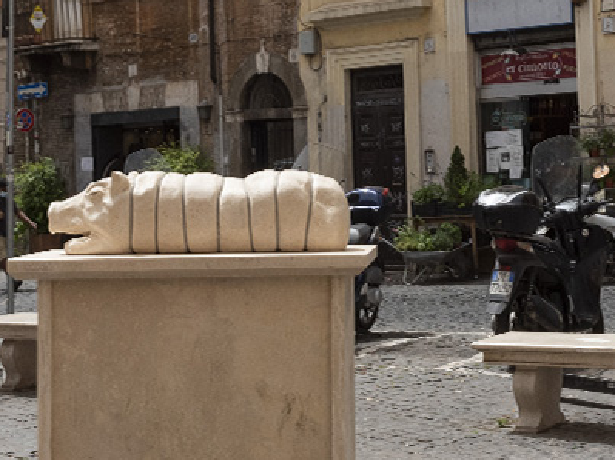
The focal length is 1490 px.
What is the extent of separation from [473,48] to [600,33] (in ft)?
7.15

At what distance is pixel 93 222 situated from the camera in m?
4.76

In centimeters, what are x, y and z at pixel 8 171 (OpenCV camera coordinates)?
(-244, -48, 1232)

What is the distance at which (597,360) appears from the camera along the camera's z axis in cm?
670

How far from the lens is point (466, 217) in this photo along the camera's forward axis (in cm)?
1814

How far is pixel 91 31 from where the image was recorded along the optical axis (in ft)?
84.3

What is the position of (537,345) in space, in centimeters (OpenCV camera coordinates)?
(107, 54, 693)

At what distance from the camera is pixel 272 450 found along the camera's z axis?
4727mm

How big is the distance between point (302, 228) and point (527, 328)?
14.5ft

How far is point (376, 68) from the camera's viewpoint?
2154 cm

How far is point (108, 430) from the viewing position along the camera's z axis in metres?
4.79

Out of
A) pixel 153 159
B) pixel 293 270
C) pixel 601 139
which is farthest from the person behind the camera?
pixel 601 139

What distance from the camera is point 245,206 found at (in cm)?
467

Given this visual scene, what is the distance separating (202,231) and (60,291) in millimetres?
489

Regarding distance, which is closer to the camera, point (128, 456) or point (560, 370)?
point (128, 456)

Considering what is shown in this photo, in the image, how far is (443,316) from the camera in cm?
1308

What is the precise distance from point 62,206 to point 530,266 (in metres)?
4.60

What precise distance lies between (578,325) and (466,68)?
11445 mm

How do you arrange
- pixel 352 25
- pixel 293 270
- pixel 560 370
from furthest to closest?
pixel 352 25 > pixel 560 370 > pixel 293 270

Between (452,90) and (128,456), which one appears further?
(452,90)

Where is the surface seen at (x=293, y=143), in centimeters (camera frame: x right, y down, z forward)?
(-21, -130, 2256)

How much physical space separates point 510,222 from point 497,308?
553 millimetres

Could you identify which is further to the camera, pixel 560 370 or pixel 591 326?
pixel 591 326
